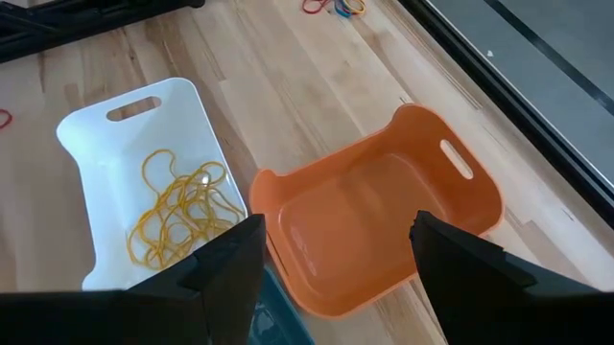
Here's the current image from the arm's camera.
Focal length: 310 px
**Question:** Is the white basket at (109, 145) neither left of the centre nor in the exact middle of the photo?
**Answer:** No.

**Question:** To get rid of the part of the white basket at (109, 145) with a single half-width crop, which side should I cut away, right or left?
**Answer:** Left.

